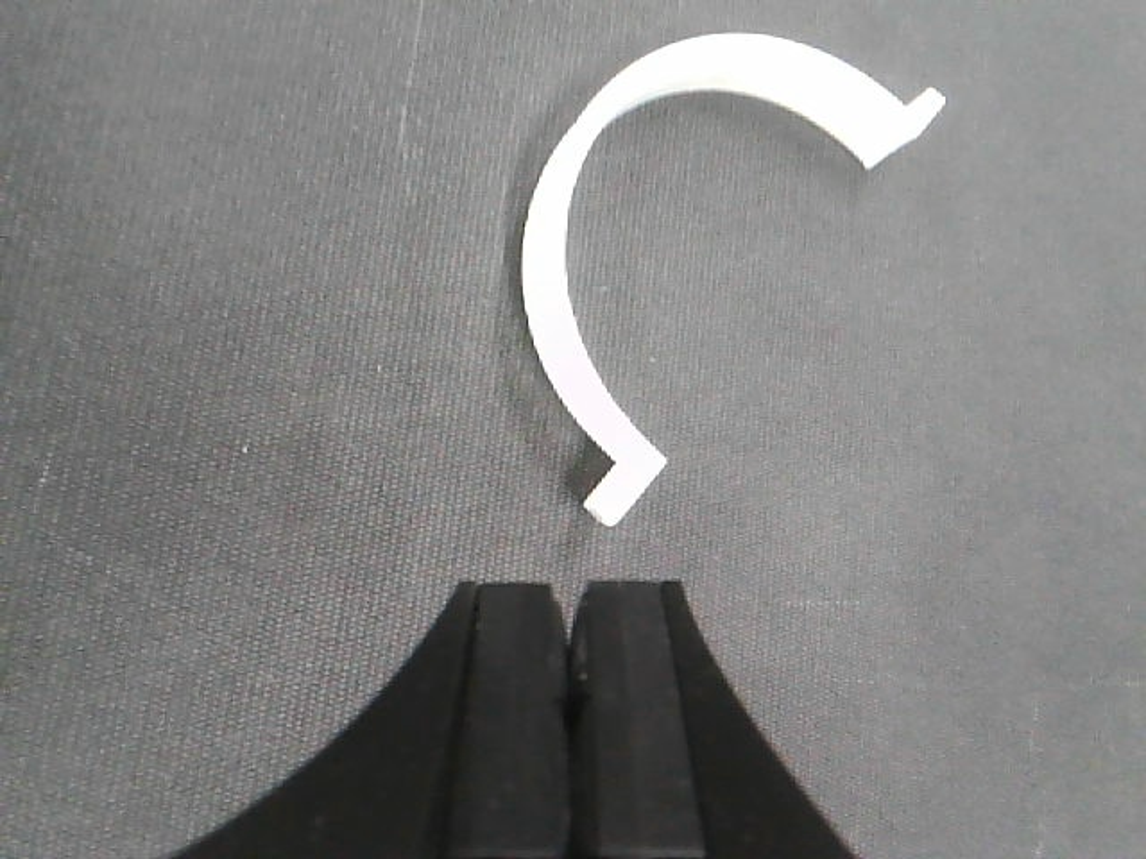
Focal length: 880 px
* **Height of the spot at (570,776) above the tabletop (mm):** 180
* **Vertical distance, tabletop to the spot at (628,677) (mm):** 173
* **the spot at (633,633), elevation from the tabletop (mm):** 167
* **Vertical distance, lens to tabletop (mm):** 256
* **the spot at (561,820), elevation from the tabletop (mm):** 184
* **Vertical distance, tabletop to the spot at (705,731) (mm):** 180
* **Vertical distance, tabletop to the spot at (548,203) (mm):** 17
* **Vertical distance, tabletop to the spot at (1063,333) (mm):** 0
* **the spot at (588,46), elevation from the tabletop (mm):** 0
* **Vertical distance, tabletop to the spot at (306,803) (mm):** 180
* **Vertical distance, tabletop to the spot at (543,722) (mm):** 174
